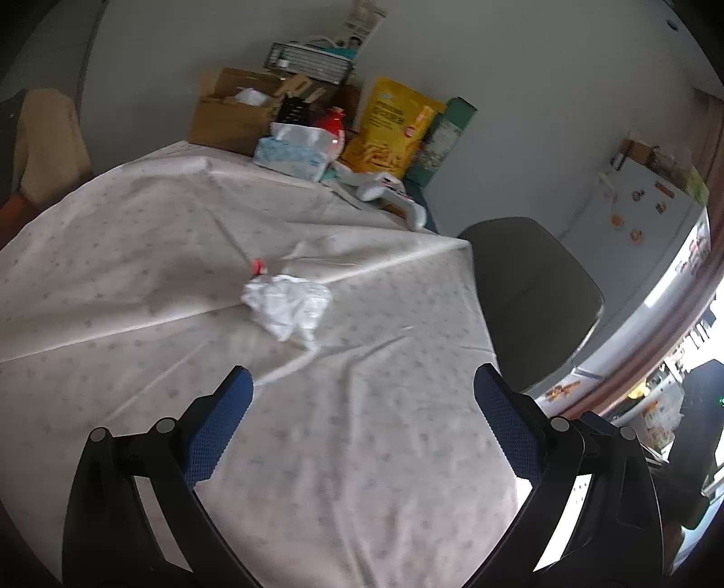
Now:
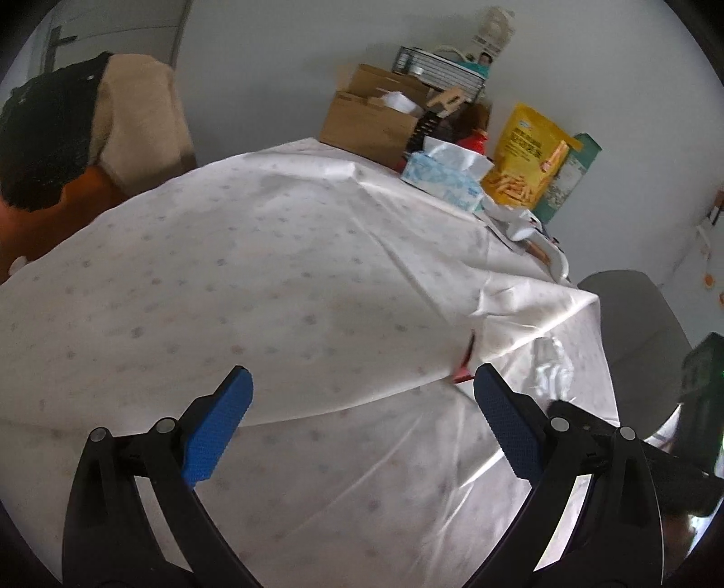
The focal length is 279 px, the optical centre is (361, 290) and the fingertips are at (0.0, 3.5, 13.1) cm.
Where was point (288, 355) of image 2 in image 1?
[127, 295]
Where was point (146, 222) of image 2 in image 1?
[51, 228]
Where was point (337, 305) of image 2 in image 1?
[165, 261]
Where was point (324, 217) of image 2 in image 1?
[171, 203]
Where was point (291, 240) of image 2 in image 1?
[143, 224]
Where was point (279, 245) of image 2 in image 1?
[134, 229]
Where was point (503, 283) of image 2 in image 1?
[323, 232]
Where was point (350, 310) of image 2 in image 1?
[174, 263]
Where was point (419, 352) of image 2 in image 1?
[217, 285]
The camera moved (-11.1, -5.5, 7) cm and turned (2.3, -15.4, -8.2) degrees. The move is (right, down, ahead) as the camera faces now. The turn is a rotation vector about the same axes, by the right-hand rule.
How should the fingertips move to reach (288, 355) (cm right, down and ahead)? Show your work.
Same point in image 1: (127, 295)
Lens distortion: too large to triangulate
Estimated depth ~ 17.2 cm
Right of the camera ~ -4.7 cm
Down from the camera ~ 4.2 cm
From the fingertips = (right, down, depth) - fingertips = (-4.7, 4.2, 17.2) - (0.0, 3.5, 13.1) = (-4.7, 0.7, 4.1) cm
If I closed now, would that point be between the fingertips? no
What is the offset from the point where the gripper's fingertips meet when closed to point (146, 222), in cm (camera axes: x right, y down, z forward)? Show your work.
Same point in image 1: (51, 228)
Lens distortion: too large to triangulate
Estimated depth ~ 19.5 cm
Right of the camera ~ -19.9 cm
Down from the camera ~ -6.3 cm
From the fingertips = (right, down, depth) - fingertips = (-19.9, -6.3, 19.5) - (0.0, 3.5, 13.1) = (-19.9, -9.8, 6.4) cm
If I closed now, would that point be between the fingertips? no
